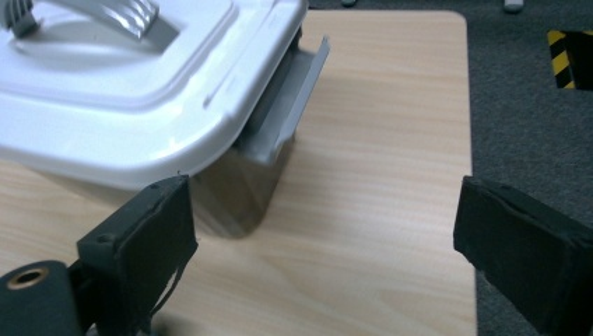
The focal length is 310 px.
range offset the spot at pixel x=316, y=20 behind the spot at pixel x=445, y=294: 0.201 m.
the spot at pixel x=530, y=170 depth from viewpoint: 0.890 m.
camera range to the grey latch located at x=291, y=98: 0.171 m.
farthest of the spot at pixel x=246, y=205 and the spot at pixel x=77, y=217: The spot at pixel x=77, y=217.
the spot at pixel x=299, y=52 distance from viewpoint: 0.192 m.
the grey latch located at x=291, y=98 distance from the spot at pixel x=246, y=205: 0.080 m.
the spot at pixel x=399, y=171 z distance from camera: 0.250 m.
